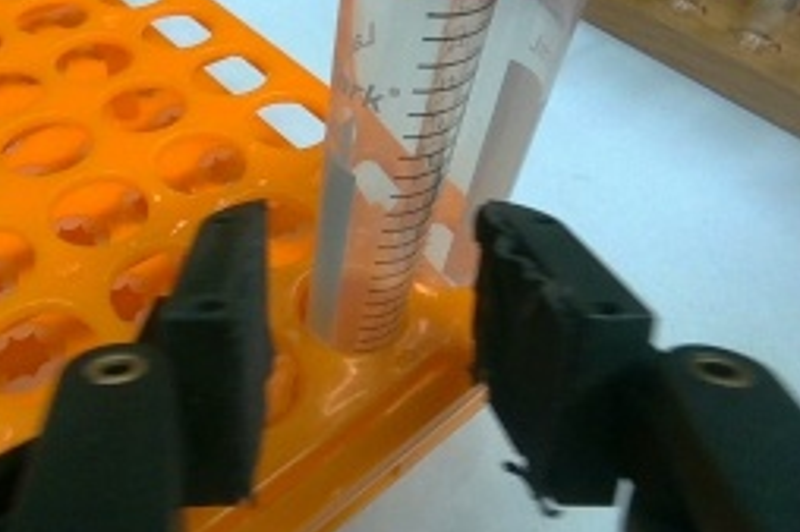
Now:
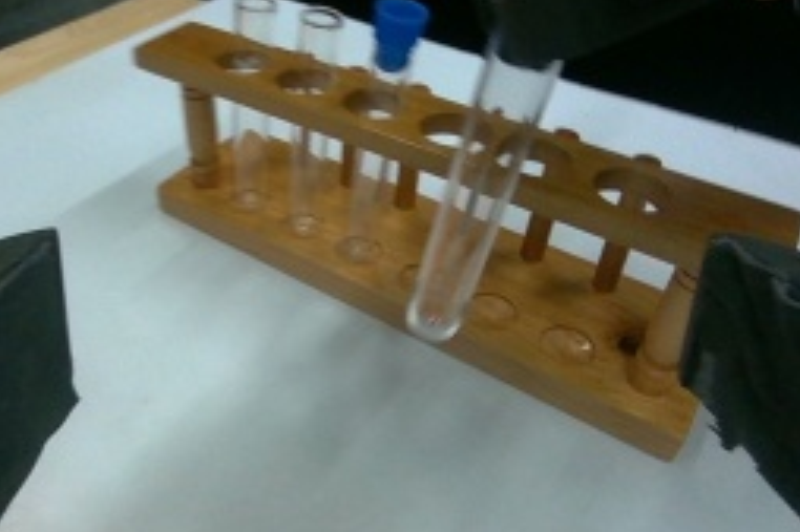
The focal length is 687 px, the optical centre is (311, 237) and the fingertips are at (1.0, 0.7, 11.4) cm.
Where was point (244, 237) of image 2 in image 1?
[673, 42]
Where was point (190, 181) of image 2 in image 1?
out of view
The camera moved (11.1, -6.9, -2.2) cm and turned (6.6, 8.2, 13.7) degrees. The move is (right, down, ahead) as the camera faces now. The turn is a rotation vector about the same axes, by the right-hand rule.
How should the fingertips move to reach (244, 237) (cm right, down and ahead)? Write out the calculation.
Same point in image 1: (673, 42)
Lens distortion: small
Without the rotation = (673, 42) rotated by (-6.6, -8.2, -13.7) degrees = (506, 71)
Disparity in x = 506 - 244 = 262 px
Pixels from centre = 506 - 311 = 195 px
Depth = (focal length * move right - pixels from centre * move ahead) / disparity = (687 * 11.1 - 195 * (-2.2)) / 262 = (7625.7 - (-429)) / 262 = 8054.7 / 262 = 30.7 cm
Right of the camera = (x - centre x) * depth / focal length = (244 - 311) * 30.7 / 687 = -3.0 cm
Down from the camera = (y - centre y) * depth / focal length = (237 - 237) * 30.7 / 687 = 0.0 cm
From the fingertips = (right, down, depth) - fingertips = (-3.0, 0.0, 30.7) - (1.0, 0.7, 11.4) = (-4.0, -0.7, 19.3) cm
Between the fingers? no
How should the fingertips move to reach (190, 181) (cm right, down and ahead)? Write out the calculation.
Same point in image 1: out of view, so can't triangulate
Depth by eye ≈ 32.7 cm
Right of the camera = (x - centre x) * depth / focal length = (190 - 311) * 32.7 / 687 = -5.8 cm
Down from the camera = (y - centre y) * depth / focal length = (181 - 237) * 32.7 / 687 = -2.7 cm
From the fingertips = (right, down, depth) - fingertips = (-5.8, -2.7, 32.7) - (1.0, 0.7, 11.4) = (-6.8, -3.4, 21.3) cm
Between the fingers? no
